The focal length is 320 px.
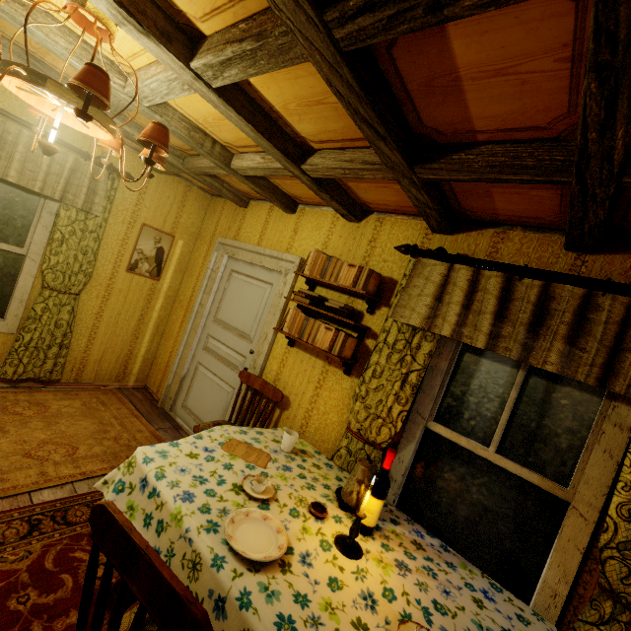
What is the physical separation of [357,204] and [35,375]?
12.7ft

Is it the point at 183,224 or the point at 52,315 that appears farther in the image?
the point at 183,224

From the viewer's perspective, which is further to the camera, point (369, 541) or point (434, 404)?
point (434, 404)

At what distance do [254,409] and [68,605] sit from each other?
5.36 ft

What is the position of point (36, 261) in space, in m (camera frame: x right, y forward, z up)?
(-2.87, 3.25, 0.55)

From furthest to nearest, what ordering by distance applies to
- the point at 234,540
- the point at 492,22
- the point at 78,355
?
1. the point at 78,355
2. the point at 234,540
3. the point at 492,22

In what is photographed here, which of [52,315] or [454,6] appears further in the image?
[52,315]

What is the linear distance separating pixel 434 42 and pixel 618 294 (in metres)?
1.67

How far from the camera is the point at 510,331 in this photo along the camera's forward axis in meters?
1.83

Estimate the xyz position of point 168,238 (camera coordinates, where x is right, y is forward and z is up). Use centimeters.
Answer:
(-195, 416, 102)

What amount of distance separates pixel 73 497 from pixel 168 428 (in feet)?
4.58

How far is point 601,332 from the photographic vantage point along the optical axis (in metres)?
1.61

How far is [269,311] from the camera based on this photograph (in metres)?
3.34

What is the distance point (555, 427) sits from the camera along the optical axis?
6.10 ft

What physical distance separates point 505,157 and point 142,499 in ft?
7.74

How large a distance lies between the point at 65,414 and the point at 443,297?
3784 millimetres

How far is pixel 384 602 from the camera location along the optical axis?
1.32m

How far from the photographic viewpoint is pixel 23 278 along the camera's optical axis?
3.22 metres

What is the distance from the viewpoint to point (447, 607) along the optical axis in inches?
55.9

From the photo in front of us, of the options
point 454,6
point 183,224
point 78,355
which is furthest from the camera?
point 183,224

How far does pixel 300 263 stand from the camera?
317cm

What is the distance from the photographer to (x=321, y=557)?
144 cm

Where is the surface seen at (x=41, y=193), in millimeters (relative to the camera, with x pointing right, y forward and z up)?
(-2632, 3035, 1171)
